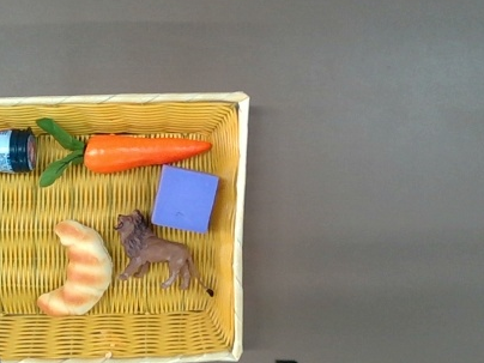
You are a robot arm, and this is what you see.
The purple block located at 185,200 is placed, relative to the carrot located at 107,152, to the right in this shot.
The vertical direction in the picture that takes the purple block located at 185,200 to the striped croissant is down.
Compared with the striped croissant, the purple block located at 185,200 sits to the right in the photo.
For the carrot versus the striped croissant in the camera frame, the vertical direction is up.
